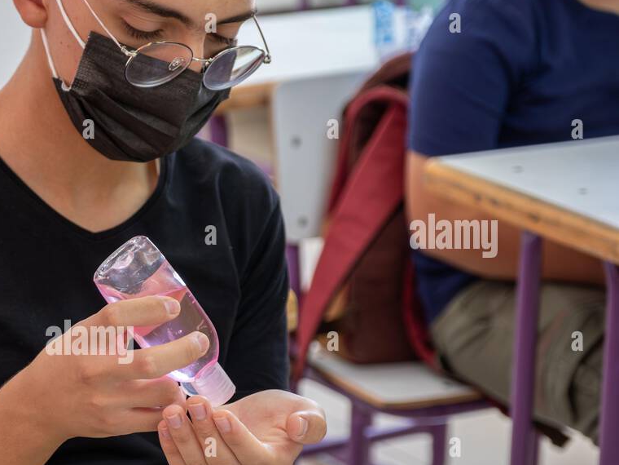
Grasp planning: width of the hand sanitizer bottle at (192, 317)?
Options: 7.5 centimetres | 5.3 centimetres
5.3 centimetres
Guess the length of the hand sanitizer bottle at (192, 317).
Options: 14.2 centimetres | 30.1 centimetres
14.2 centimetres
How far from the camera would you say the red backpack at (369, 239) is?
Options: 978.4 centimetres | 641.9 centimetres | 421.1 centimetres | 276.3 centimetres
276.3 centimetres
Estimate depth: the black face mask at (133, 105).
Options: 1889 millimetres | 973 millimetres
1889 millimetres
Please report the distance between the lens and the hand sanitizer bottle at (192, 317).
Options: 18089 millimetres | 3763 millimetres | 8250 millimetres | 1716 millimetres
1716 millimetres
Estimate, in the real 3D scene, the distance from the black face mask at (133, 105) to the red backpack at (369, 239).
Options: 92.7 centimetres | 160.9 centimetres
92.7 centimetres
